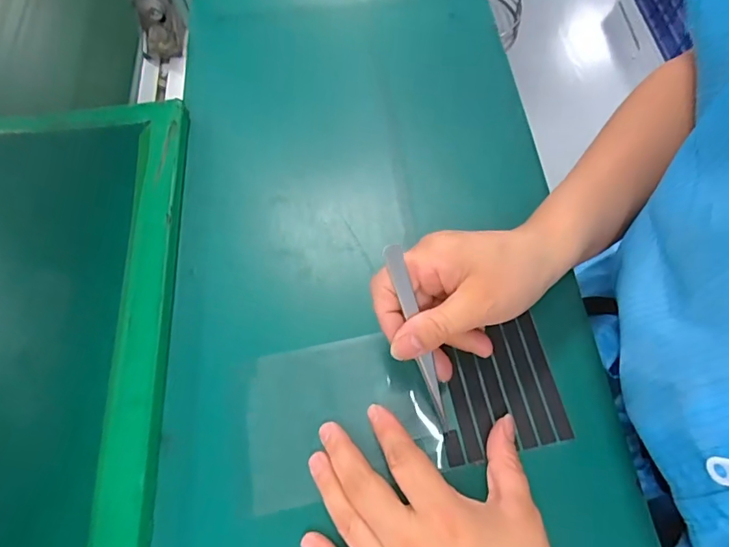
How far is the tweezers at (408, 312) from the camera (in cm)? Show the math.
Edge pixels: (391, 246), (443, 432)
Real span across the line of sight ≈ 11.8 cm
Span in pixels = √((443 − 391)² + (432 − 246)²) = 193 px
Focal length ≈ 490 px
Depth = focal length × real span / span in pixels = 490 × 11.8 / 193 = 30.0 cm
